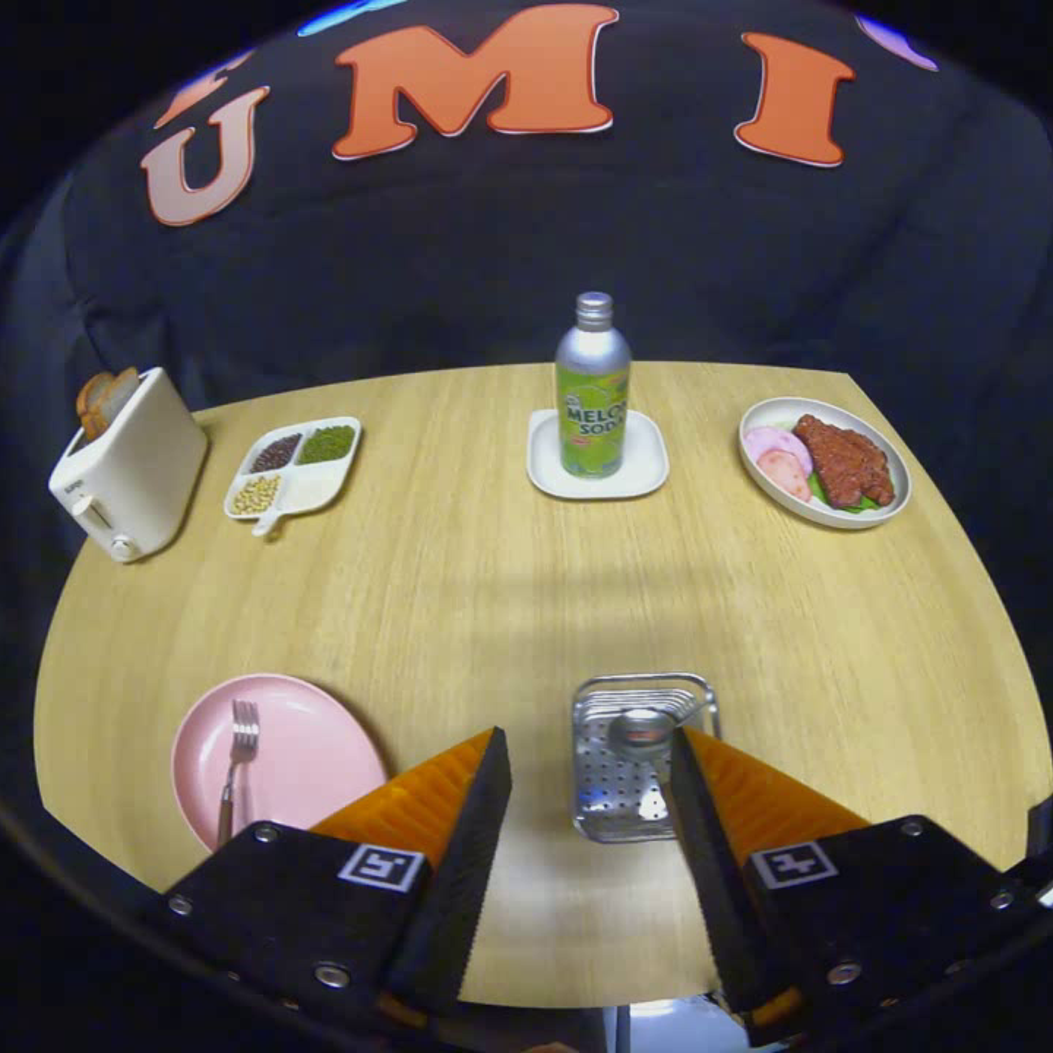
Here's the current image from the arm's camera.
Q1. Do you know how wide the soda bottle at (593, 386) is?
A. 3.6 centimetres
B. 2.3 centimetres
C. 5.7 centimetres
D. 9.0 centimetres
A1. C.

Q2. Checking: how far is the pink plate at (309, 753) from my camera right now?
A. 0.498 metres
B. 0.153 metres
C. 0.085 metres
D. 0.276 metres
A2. D.

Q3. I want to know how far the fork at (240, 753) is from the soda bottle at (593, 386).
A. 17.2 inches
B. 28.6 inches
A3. A.

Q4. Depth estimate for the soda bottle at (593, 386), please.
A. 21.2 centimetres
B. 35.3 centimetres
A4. B.

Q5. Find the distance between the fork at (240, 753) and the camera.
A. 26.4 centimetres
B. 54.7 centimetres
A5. A.

